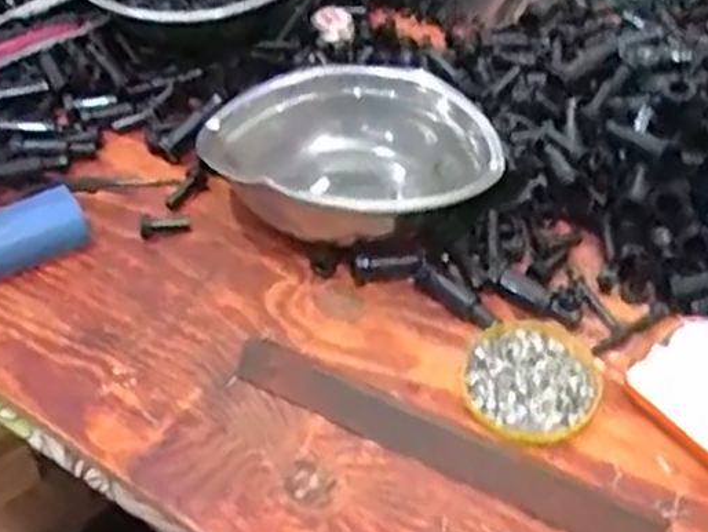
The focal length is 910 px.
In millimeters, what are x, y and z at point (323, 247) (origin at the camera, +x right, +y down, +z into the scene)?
(-22, -14, 652)

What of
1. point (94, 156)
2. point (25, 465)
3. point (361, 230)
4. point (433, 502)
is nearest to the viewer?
point (433, 502)

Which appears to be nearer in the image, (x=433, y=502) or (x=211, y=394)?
(x=433, y=502)

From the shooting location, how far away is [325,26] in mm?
834

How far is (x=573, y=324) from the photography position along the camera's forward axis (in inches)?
23.86

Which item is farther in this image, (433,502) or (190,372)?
(190,372)

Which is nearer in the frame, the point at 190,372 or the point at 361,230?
the point at 190,372

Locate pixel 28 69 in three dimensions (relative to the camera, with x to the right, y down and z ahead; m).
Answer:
(-0.293, -0.176, 0.804)

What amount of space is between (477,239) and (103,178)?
0.309 meters

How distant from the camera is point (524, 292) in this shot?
0.616 metres

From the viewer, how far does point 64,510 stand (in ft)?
3.669

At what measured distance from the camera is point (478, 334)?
0.594 metres

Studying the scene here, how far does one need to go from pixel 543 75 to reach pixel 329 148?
0.195 m

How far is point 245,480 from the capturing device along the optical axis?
0.534m

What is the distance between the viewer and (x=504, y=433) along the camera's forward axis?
0.553 meters

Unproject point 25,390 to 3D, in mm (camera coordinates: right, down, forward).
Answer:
(-215, 81, 599)

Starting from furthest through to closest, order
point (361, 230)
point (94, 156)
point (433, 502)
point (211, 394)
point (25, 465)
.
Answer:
point (25, 465)
point (94, 156)
point (361, 230)
point (211, 394)
point (433, 502)

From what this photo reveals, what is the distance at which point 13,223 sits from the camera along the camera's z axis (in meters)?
0.666

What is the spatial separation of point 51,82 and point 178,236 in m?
0.214

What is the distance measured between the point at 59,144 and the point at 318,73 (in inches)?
8.86

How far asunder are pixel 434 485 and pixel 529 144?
29.0 centimetres

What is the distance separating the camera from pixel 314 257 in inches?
25.60

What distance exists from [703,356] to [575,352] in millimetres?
77
